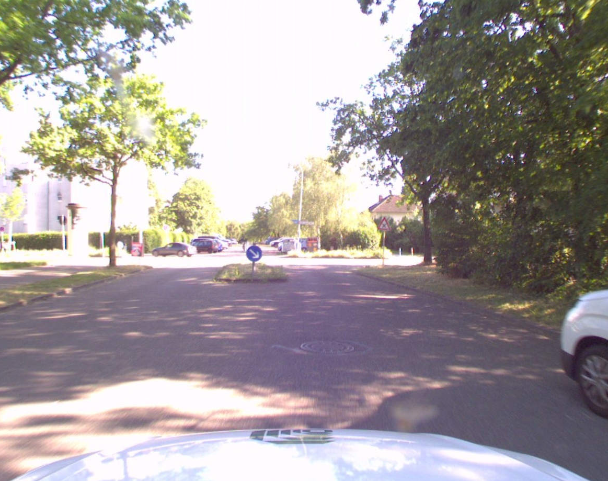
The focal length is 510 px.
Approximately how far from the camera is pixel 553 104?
32.5 feet

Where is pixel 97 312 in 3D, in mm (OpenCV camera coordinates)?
(-4551, 1558, 10956)

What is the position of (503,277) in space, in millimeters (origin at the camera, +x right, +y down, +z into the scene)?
(5355, 966, 13930)

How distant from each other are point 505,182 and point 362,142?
14498 mm

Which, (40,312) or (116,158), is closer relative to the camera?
(40,312)

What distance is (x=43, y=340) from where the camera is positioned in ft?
26.1

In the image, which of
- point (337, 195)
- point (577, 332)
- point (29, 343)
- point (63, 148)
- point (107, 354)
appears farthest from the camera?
point (337, 195)

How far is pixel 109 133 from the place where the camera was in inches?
992

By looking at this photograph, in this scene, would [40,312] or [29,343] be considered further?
[40,312]

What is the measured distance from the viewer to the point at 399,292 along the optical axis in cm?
1526

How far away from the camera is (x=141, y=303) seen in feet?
40.4

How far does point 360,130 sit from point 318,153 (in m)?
31.3

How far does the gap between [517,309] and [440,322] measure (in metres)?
2.10

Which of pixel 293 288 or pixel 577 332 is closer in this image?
pixel 577 332

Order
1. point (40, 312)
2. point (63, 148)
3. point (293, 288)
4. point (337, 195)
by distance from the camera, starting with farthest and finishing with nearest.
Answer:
point (337, 195), point (63, 148), point (293, 288), point (40, 312)

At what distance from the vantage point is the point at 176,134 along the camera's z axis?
78.4 ft

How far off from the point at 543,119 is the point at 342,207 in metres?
38.7

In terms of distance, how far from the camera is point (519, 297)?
41.3 feet

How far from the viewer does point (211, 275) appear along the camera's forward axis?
851 inches

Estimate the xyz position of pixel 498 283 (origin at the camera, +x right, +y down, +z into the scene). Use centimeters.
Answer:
(536, 118, 1427)

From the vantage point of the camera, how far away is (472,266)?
15939 mm

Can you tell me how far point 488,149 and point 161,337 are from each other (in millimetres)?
8793

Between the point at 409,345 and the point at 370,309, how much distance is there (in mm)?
4081
